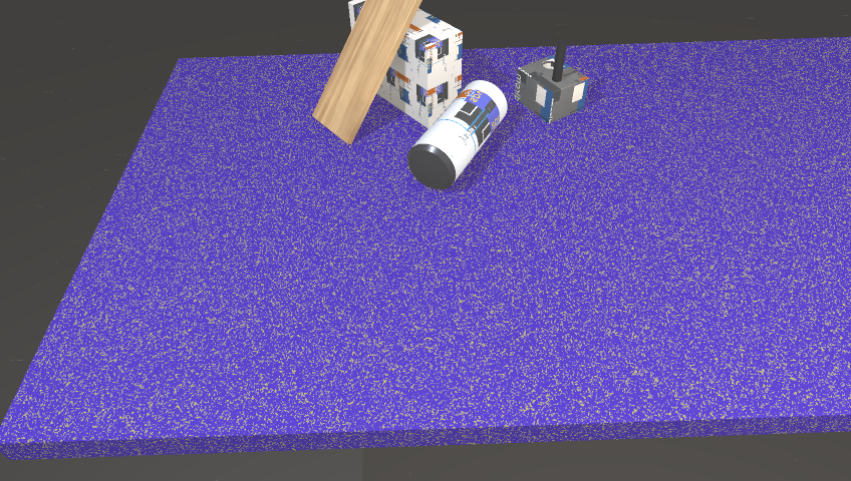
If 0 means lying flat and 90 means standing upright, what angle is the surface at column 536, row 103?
About 90°.

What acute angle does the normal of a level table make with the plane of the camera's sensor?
About 46°.

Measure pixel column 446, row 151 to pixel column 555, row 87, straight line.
About 17.0 cm.

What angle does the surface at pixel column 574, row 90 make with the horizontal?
About 89°.

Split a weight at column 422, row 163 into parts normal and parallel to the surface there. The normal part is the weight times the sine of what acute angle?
About 0°.

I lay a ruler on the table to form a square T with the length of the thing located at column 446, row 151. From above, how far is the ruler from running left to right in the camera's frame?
About 30°.

